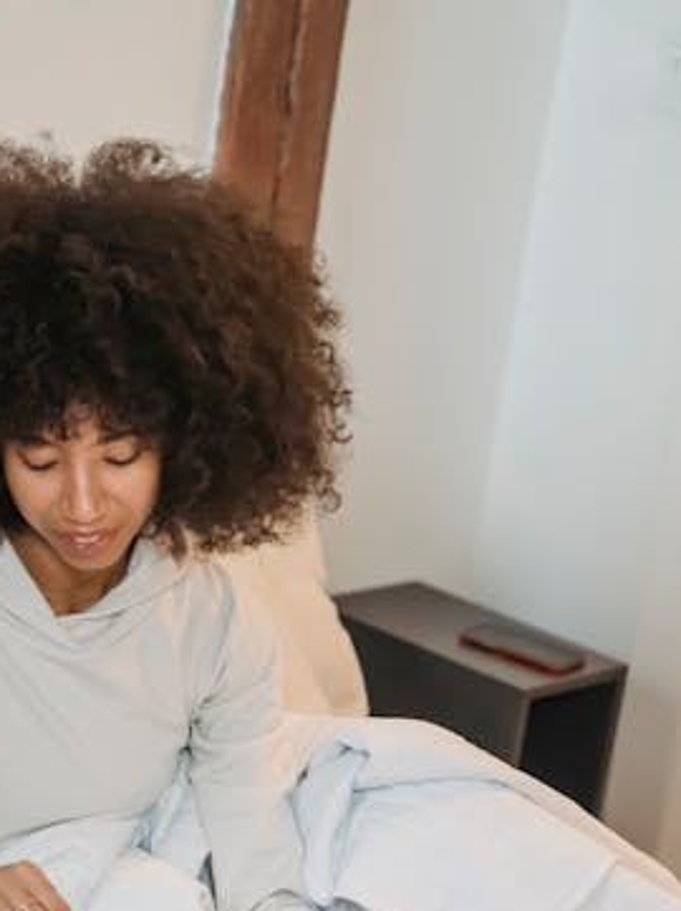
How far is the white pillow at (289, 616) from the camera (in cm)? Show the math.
Edges: (269, 542), (348, 717)
Actual size: about 24.7 cm
Apparent size = sqrt((348 - 269)^2 + (717 - 542)^2) = 192 px
Focal length: about 1800 px
Distance from the camera = focal length * actual size / apparent size = 1800 * 24.7 / 192 = 231.6 cm
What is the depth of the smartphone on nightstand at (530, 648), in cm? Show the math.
Edges: (465, 629), (582, 668)
Actual size: about 18.4 cm
Apparent size = sqrt((582 - 465)^2 + (668 - 629)^2) = 123 px
Distance from the camera = focal length * actual size / apparent size = 1800 * 18.4 / 123 = 269.3 cm
